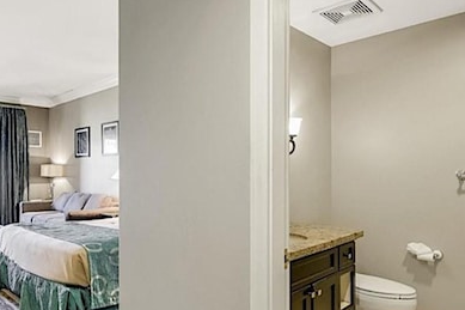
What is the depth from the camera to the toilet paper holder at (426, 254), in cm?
277.0
